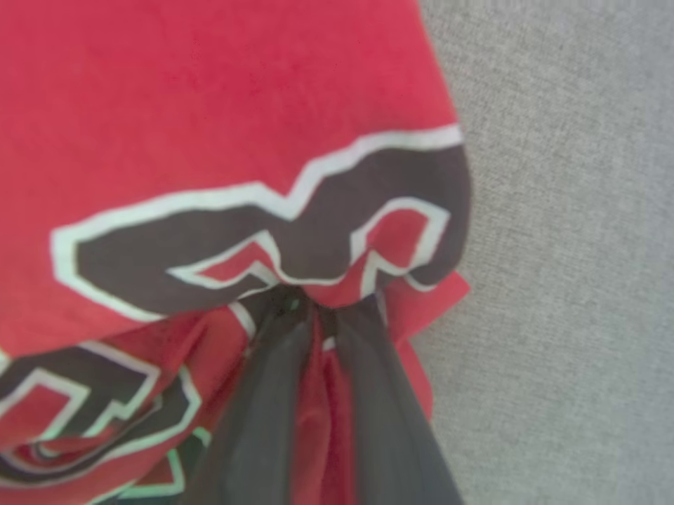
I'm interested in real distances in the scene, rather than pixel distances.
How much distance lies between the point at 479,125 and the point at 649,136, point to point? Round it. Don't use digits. six centimetres
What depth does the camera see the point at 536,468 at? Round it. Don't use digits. thirteen centimetres
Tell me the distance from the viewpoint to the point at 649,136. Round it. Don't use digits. twelve centimetres
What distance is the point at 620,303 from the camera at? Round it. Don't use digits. twelve centimetres
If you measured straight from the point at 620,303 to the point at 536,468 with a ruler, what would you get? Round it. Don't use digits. seven centimetres
